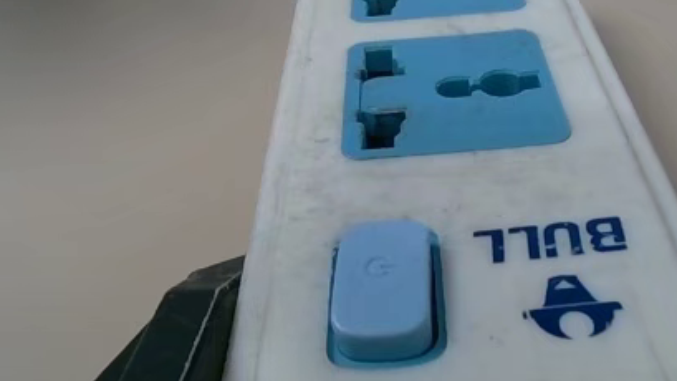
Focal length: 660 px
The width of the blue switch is 0.01 metres.
